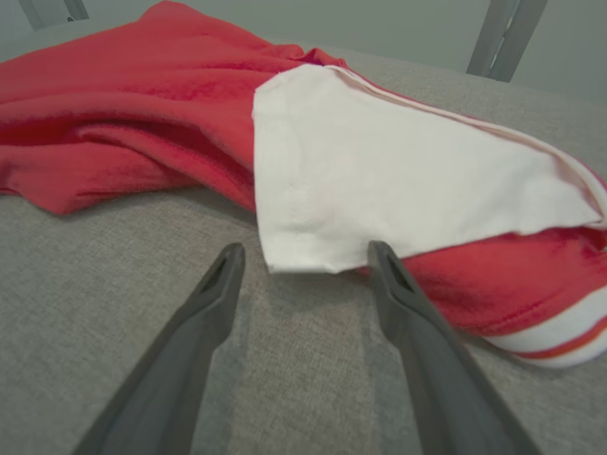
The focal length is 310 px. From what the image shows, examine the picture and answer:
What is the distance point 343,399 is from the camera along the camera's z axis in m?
0.101

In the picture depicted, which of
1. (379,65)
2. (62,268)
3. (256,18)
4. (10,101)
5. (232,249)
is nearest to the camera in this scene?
(232,249)

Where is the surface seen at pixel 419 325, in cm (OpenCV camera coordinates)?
(2.8, 2.3, 7.5)

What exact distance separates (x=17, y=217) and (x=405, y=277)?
18.8 cm

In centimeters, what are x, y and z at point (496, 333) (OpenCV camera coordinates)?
(6.4, 3.6, 10.6)

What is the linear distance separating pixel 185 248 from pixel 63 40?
0.371 m

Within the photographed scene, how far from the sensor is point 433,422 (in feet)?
0.205

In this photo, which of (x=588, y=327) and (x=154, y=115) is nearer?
(x=588, y=327)

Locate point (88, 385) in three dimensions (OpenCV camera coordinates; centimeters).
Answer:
(-7.5, 5.5, 10.4)

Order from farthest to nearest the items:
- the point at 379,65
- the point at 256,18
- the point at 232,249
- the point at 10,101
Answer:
the point at 256,18, the point at 379,65, the point at 10,101, the point at 232,249

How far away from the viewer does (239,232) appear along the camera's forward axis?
0.142 m

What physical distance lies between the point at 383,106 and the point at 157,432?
16.6 centimetres

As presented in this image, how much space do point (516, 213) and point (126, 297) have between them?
0.514 feet

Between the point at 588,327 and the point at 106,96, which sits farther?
the point at 106,96

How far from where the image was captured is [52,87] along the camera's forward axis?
17.8 centimetres

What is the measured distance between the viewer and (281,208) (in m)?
0.119

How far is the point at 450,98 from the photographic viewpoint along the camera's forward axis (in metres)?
0.238

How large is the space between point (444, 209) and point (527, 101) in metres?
0.195

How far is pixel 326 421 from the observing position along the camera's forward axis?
98mm

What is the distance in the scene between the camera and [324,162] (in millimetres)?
133

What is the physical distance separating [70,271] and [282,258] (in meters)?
0.097

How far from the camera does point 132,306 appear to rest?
12.1 cm

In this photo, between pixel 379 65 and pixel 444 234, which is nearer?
pixel 444 234
